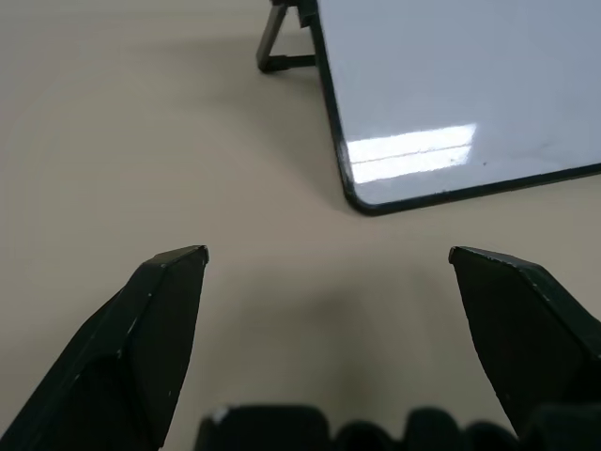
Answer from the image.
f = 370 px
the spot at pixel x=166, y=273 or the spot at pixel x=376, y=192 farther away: spot at pixel x=376, y=192
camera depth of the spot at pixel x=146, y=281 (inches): 2.8
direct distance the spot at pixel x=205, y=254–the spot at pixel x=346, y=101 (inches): 3.9
